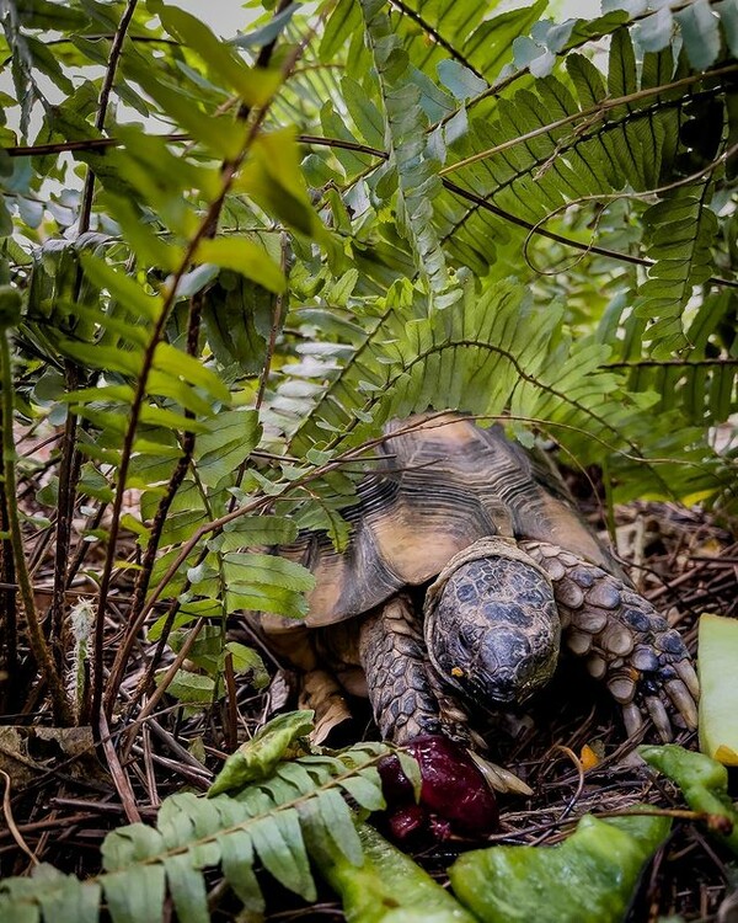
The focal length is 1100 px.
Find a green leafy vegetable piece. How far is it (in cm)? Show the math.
Pixel: (262, 752)
Edges: (208, 796), (311, 711)
Size in pixels = sqrt((311 - 208)^2 + (796 - 711)^2) = 134 px
True size: about 4.6 cm
Distance = focal length * true size / size in pixels = 1100 * 4.6 / 134 = 37.8 cm
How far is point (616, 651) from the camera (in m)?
0.517
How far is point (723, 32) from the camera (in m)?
0.398
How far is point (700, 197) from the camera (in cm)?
46.1
